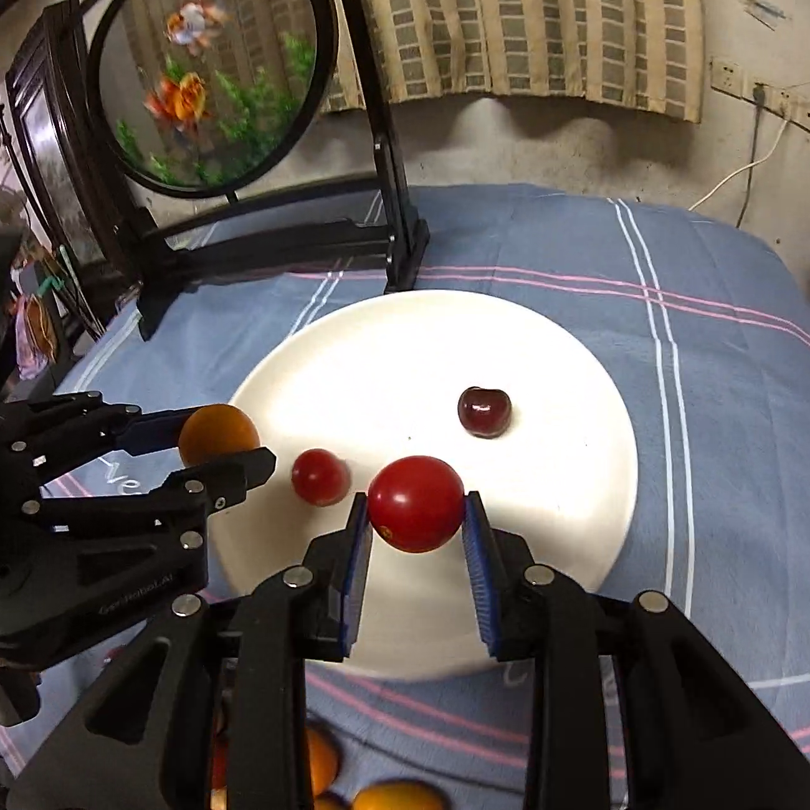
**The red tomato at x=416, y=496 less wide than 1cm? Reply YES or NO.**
NO.

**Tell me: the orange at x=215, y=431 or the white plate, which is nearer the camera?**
The orange.

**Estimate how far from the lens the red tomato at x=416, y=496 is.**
10.9cm.

